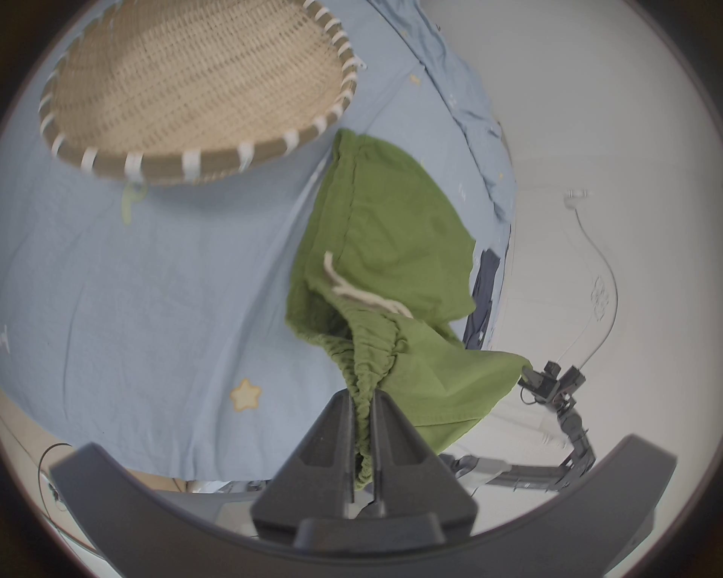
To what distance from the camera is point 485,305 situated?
0.663 meters

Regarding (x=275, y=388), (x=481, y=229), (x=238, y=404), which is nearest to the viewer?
(x=238, y=404)

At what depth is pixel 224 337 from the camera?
14.9 cm

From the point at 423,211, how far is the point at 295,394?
32.1 cm

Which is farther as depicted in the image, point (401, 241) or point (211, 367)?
point (401, 241)

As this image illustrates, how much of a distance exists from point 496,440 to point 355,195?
116.1 centimetres

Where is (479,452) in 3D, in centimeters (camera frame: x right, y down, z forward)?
(58.4, 80.2, 69.1)

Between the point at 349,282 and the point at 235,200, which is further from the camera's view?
the point at 349,282

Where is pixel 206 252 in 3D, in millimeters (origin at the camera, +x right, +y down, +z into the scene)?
(-128, -31, 134)

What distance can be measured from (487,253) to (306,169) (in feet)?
2.297

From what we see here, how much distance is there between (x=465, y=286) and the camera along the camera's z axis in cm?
46.3

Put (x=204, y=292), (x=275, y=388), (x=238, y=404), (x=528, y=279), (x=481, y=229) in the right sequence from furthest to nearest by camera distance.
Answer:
(x=528, y=279), (x=481, y=229), (x=275, y=388), (x=238, y=404), (x=204, y=292)

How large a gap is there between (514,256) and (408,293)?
1.104 metres

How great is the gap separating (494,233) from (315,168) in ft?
2.802

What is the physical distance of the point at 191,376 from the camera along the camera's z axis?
0.130 metres

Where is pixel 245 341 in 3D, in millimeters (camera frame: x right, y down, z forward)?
(-108, 49, 164)

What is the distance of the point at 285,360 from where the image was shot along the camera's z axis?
19.4 cm

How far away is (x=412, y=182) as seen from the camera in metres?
0.273

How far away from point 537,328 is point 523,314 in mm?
101

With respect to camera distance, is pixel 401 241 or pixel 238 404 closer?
pixel 238 404

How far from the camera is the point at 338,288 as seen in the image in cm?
19.2

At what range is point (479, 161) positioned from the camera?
21.41 inches

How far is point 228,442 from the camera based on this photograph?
151 mm
